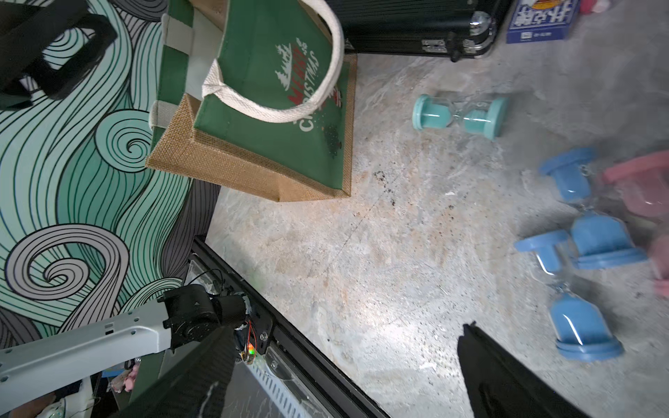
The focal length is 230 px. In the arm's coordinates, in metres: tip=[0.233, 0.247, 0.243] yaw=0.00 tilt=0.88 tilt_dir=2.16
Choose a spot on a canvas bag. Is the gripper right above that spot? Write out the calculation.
Canvas bag: at (286, 161)
Going straight down, the gripper lands at: (451, 291)
Gap right in the image ~ -0.159 m
Gap up in the image ~ 0.149 m
Image right, in the arm's axes = (cos(yaw), sin(yaw)) = (cos(0.00), sin(0.00)) = (1.000, 0.000)
Image up, in the arm's axes = (-sin(yaw), cos(yaw)) = (0.000, 1.000)
Move = gap right * image right + gap up * image up = -0.159 * (1.000, 0.000) + 0.149 * (0.000, 1.000) = (-0.159, 0.149) m
Goal = tip + move = (0.233, 0.247) + (-0.159, 0.149) = (0.074, 0.396) m
Distance to move = sqrt((-0.159)**2 + 0.149**2) = 0.218 m
Lined up (within 0.02 m)? 0.218 >= 0.02, so no
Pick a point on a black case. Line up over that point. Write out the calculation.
Black case: at (386, 26)
Going straight down, the gripper lands at: (451, 291)
Gap right in the image ~ -0.043 m
Gap up in the image ~ 0.341 m
Image right, in the arm's axes = (cos(yaw), sin(yaw)) = (cos(0.00), sin(0.00)) = (1.000, 0.000)
Image up, in the arm's axes = (-sin(yaw), cos(yaw)) = (0.000, 1.000)
Move = gap right * image right + gap up * image up = -0.043 * (1.000, 0.000) + 0.341 * (0.000, 1.000) = (-0.043, 0.341) m
Goal = tip + move = (0.233, 0.247) + (-0.043, 0.341) = (0.190, 0.588) m
Distance to move = sqrt((-0.043)**2 + 0.341**2) = 0.344 m
Lined up already (within 0.02 m)? 0.344 >= 0.02, so no
